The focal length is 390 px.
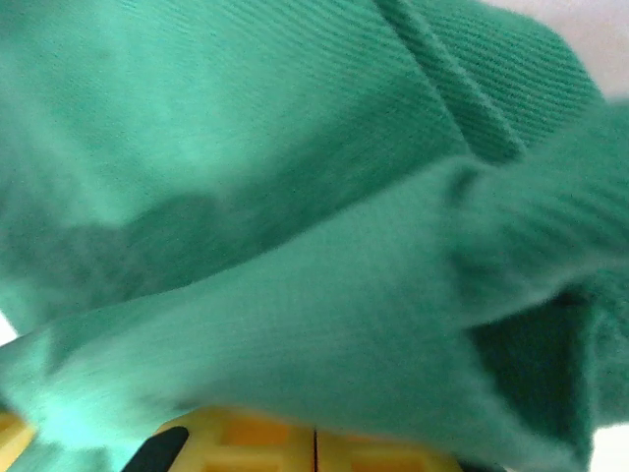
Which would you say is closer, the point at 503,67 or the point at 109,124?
the point at 503,67

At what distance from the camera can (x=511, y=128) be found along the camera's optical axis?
0.088 metres

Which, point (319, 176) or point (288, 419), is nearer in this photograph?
point (288, 419)

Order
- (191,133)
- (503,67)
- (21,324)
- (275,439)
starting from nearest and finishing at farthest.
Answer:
1. (275,439)
2. (503,67)
3. (191,133)
4. (21,324)

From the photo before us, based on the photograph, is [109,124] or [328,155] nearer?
[328,155]

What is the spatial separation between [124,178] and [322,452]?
11.1 cm

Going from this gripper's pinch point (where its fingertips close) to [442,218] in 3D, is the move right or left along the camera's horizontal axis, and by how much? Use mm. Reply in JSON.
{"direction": "right", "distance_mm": 25}

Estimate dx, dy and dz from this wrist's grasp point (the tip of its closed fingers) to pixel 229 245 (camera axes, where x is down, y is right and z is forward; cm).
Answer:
(-3.4, -2.7, 2.9)

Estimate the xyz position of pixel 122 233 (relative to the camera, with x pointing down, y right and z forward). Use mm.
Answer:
(-2, -70, 140)

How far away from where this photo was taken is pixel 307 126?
0.339 feet

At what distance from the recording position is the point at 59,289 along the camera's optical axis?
0.165 m

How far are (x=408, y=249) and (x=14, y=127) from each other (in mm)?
155

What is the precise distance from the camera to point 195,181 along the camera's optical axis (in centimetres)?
12.1

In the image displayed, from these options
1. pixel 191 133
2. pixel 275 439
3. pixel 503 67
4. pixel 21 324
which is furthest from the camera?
pixel 21 324

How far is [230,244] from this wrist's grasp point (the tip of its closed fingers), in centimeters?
5.2

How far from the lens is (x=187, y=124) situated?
0.115 m

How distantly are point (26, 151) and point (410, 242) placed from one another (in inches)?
5.96

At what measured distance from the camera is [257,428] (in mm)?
70

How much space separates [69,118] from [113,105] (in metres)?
0.020

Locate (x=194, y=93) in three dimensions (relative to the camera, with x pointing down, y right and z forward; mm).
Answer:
(-42, -35, 112)

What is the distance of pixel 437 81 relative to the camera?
9.0cm

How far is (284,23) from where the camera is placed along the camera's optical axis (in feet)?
0.323

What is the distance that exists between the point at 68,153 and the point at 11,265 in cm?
7.5

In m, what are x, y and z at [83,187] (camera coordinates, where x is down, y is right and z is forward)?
(-0.019, -0.084, 0.138)

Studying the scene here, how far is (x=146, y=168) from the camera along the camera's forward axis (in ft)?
0.413

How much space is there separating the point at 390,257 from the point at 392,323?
0.013 metres

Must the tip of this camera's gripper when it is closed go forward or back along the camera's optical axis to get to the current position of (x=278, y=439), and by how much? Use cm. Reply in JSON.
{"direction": "back", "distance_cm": 3.2}
